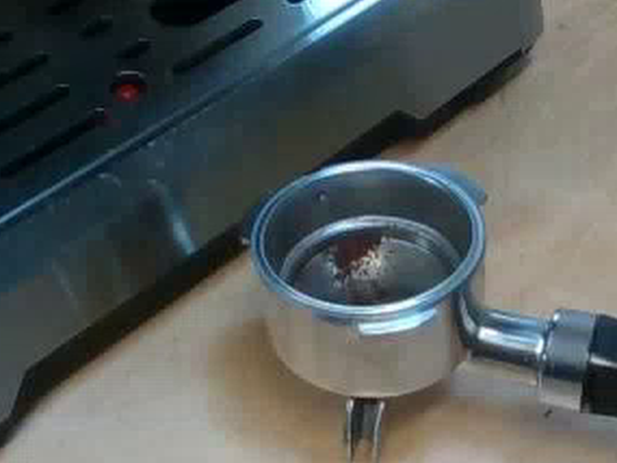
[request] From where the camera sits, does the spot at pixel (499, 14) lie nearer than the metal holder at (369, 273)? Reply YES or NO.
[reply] NO
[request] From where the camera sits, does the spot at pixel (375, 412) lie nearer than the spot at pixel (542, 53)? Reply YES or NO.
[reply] YES
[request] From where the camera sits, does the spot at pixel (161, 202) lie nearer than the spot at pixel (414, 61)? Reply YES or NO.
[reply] YES
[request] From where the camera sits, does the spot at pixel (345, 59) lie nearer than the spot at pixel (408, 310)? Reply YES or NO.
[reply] NO
